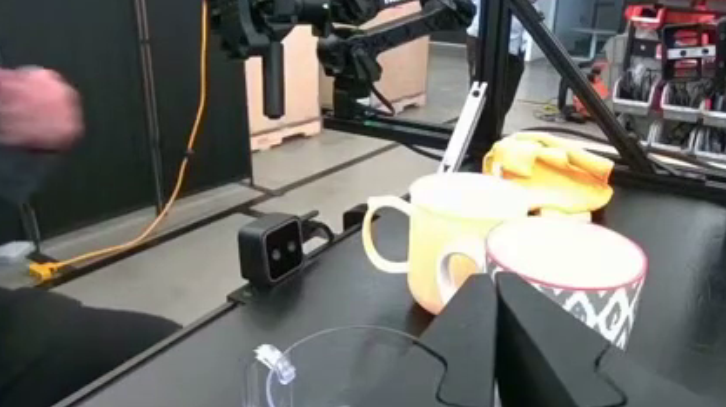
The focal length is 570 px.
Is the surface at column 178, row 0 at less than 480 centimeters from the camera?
yep
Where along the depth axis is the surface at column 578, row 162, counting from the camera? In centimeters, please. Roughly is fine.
It's 57 centimeters away.
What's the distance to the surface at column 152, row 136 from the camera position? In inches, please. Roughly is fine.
106 inches, roughly.
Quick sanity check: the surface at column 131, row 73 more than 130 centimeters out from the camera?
yep
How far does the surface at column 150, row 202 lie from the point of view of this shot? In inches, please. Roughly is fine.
109 inches, roughly.
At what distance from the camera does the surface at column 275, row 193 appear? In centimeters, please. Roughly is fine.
Close to 309 centimeters.
